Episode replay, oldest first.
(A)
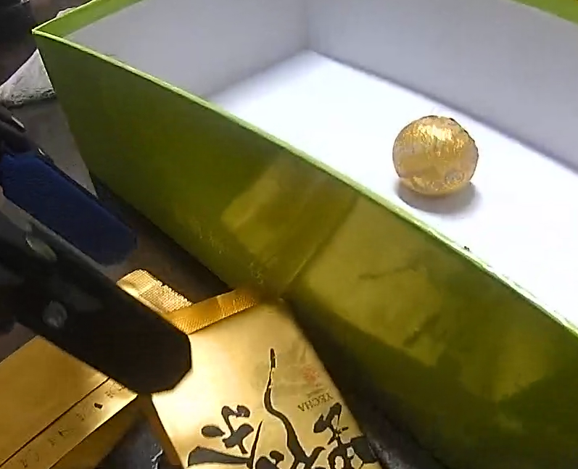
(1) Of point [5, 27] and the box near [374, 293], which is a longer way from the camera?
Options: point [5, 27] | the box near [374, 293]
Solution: point [5, 27]
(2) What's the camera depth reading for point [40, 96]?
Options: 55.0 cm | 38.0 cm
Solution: 38.0 cm
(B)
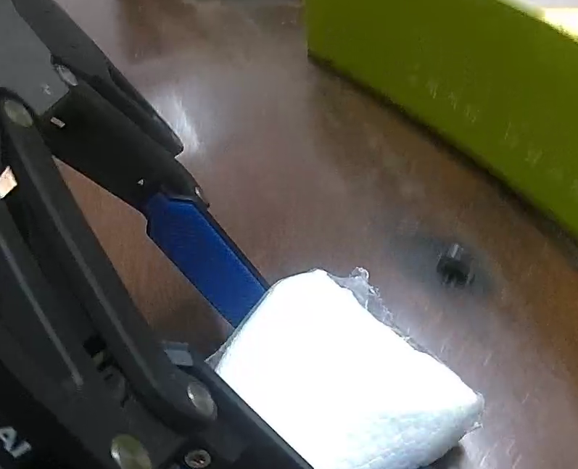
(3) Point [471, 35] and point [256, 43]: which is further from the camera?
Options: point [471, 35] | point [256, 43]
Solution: point [256, 43]
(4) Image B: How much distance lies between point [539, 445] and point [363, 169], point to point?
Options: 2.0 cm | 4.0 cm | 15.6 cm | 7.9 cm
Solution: 15.6 cm
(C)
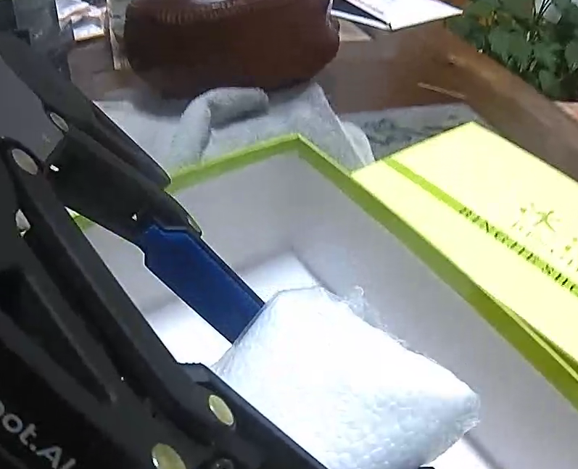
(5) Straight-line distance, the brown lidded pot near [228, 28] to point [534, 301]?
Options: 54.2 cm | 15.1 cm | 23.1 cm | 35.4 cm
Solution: 35.4 cm
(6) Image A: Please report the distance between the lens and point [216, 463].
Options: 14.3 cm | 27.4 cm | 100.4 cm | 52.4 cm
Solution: 14.3 cm
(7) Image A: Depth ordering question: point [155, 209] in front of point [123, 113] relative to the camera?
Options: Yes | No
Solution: No
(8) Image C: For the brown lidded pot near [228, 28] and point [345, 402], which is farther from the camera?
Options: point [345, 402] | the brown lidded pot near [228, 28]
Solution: the brown lidded pot near [228, 28]
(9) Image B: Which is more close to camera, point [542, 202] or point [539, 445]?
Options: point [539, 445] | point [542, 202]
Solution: point [539, 445]
